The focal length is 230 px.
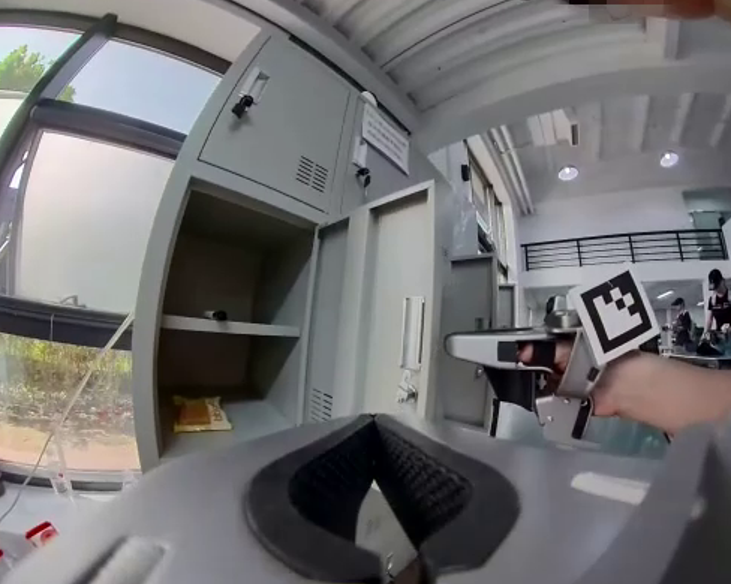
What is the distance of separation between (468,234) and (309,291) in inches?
39.19

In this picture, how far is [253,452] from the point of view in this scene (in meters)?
0.063

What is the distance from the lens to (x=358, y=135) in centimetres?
55.6

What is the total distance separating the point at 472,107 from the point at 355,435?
1942 mm

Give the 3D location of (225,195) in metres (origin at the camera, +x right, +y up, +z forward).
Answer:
(-0.236, 0.165, 0.339)

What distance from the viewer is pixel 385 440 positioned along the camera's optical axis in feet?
0.293

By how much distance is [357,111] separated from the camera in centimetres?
56.0

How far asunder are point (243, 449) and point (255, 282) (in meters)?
0.632

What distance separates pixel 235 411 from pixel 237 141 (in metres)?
0.547

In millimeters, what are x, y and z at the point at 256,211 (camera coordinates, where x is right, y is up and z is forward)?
(-207, 154, 402)

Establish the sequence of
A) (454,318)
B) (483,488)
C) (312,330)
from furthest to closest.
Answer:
(454,318)
(312,330)
(483,488)

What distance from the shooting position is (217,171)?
316mm

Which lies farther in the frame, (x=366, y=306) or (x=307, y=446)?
(x=366, y=306)

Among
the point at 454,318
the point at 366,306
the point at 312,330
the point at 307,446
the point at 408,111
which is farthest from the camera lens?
the point at 408,111

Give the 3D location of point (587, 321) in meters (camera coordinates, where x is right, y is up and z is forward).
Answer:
(0.163, -0.019, 0.122)

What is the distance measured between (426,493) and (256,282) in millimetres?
667

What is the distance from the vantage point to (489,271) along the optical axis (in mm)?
495

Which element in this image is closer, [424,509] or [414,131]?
[424,509]

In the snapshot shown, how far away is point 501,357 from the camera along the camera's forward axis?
177 mm

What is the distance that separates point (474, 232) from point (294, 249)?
109.3 centimetres

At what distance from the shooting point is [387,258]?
316 millimetres

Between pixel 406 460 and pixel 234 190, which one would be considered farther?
pixel 234 190

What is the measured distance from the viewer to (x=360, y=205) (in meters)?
0.540
